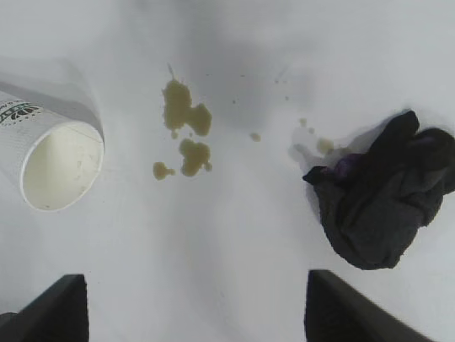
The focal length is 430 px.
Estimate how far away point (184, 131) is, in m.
0.353
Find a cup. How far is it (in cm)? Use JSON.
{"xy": [49, 154], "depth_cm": 42.6}
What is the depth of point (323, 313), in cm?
10.7
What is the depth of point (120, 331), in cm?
43.2
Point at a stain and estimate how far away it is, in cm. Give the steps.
Location: (195, 152)
Edge pixels: (193, 141), (197, 172)
Size in the image = √((197 − 193)² + (172 − 141)²) = 31 px
True size ≈ 2.6 cm
Distance from the camera = focal length × true size ÷ size in the image = 430 × 2.6 ÷ 31 = 36.1 cm
